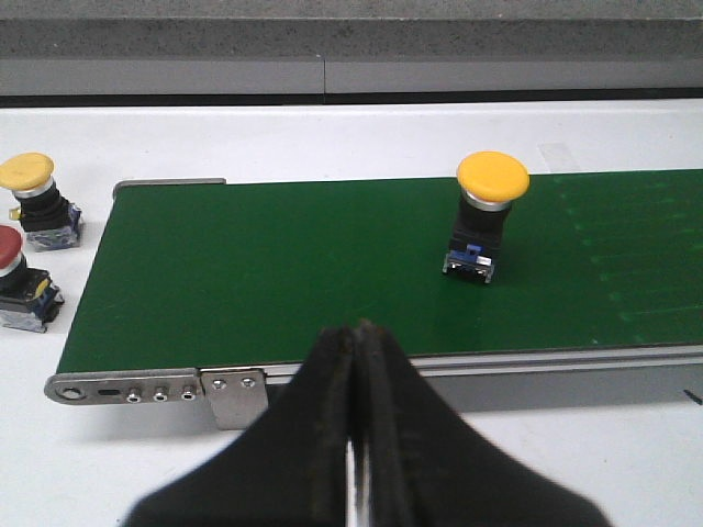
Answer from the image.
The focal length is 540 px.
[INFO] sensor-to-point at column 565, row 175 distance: 408 mm.
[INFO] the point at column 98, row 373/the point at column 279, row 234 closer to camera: The point at column 98, row 373.
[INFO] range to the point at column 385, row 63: 553 mm.
